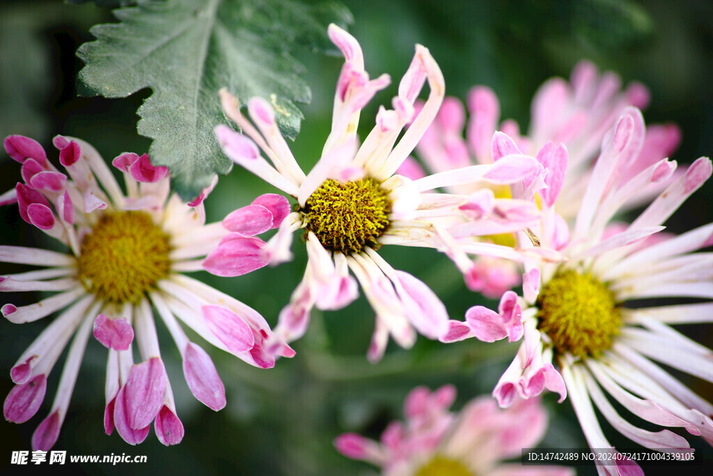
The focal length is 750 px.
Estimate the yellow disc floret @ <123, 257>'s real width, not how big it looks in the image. 0.017 m
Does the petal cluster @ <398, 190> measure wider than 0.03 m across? Yes
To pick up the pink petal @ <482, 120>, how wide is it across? 0.007 m
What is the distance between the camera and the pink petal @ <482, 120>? 0.184 m
